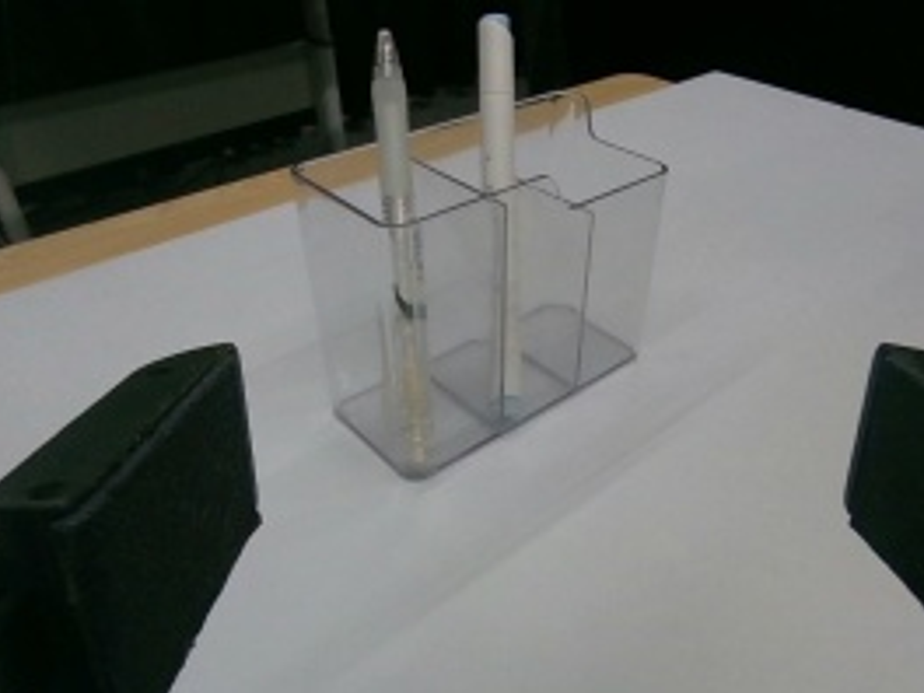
### Let's figure out how wide the holder is. Use centimeters.
13.2 cm

### How far is the holder at [456, 358] to the frosted white pen at [498, 85]? Use centimeters.
10.0 cm

### depth from camera for the frosted white pen at [498, 85]
Use centimeters.
27.0 cm

